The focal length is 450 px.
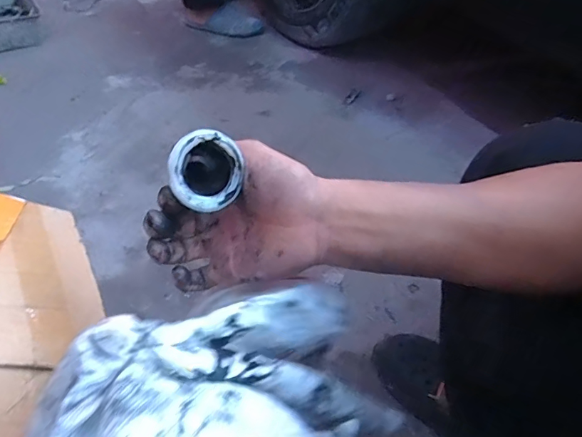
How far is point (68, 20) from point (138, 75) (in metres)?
0.438

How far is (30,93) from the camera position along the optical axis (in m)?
1.152

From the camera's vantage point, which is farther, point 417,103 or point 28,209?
point 417,103

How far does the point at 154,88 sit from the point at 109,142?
270mm

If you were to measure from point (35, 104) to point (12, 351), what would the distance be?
3.255 feet

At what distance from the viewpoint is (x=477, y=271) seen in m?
0.336

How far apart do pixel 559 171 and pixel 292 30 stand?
1.272 meters

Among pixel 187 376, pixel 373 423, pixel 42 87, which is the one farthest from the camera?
pixel 42 87

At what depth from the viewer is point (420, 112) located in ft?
4.322

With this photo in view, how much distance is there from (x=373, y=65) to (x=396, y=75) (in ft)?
0.242

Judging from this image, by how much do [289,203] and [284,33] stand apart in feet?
4.408

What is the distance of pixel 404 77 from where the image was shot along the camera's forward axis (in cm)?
141.3

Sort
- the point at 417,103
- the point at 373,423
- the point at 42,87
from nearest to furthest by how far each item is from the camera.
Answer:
1. the point at 373,423
2. the point at 42,87
3. the point at 417,103

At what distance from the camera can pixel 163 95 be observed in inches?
49.45

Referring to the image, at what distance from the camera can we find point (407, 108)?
1324 millimetres

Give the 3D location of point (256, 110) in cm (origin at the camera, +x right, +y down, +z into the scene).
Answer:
(-9.7, -28.9, 121.9)

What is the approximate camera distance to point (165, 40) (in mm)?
1445

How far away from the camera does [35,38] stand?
4.471ft

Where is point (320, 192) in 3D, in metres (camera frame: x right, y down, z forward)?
(0.018, -0.017, 0.310)

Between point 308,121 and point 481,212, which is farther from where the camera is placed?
point 308,121

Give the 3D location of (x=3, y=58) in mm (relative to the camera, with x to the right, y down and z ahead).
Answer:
(-882, -495, 1288)

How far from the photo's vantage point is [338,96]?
1308mm

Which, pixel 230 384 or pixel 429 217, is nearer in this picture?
pixel 230 384
